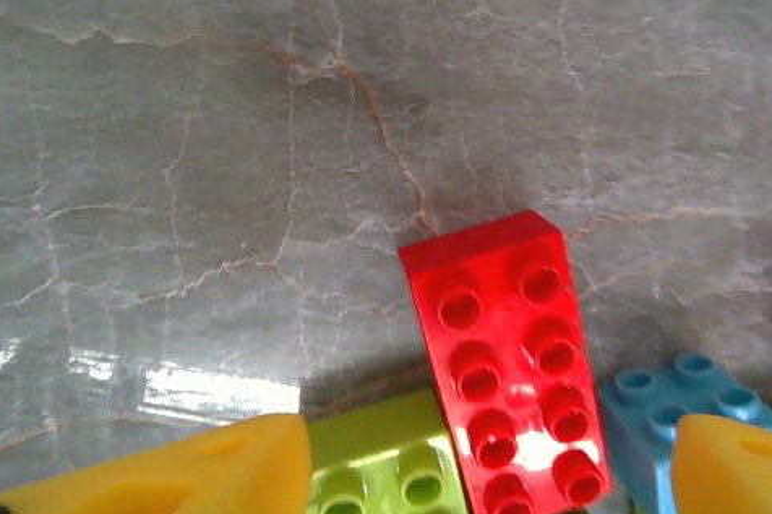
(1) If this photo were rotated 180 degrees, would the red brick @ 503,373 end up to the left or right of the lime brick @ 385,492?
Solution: Left.
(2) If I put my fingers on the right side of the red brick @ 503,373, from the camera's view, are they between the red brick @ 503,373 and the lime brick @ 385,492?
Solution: No.
